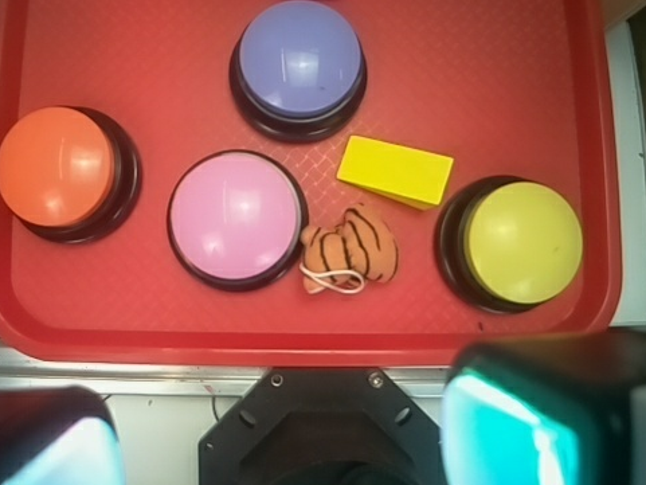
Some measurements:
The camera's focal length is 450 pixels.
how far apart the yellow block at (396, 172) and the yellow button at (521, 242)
Straight line: 9 cm.
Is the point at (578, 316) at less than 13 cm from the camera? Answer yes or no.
no
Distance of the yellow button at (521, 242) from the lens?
27 cm.
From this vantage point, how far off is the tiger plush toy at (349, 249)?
Its depth is about 26 cm.
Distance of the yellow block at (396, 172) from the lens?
28 cm or so.
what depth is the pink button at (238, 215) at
Around 26 cm.
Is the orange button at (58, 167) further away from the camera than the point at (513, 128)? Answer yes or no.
no
